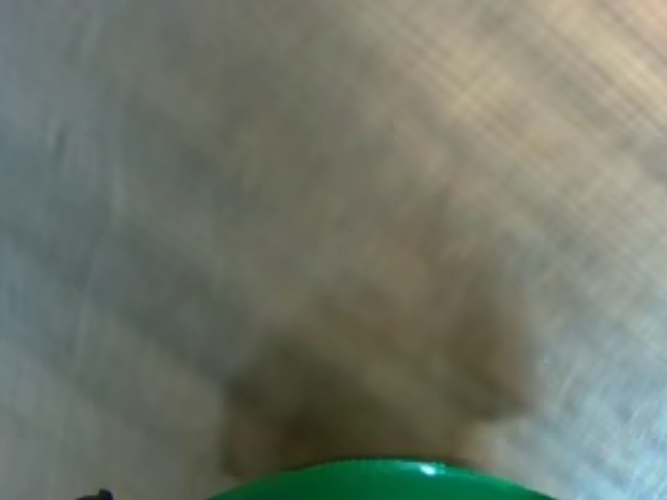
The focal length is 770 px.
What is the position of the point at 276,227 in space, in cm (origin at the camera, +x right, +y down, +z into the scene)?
(-0.8, -0.3, 10.9)

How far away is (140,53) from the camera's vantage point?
105 millimetres

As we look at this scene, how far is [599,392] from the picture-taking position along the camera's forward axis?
0.114 metres

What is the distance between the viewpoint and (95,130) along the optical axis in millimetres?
107

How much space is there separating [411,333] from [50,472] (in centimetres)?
5.9

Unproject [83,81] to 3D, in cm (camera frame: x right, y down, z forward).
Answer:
(-3.3, -2.3, 10.6)

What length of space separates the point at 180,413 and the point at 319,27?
0.196 feet

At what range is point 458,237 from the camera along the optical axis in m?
0.109

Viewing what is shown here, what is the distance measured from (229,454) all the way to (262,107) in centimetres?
5.2

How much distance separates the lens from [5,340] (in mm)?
114

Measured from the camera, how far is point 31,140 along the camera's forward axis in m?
0.108

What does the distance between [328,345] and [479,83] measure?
0.142 feet

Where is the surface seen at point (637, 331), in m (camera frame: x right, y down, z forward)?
(0.046, 0.012, 0.112)

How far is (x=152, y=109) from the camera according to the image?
10.6 cm

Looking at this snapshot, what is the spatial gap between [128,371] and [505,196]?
61mm

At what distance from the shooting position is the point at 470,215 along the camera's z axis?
10.9 centimetres

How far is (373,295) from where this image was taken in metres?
0.111

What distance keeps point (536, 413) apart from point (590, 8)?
6.0 centimetres
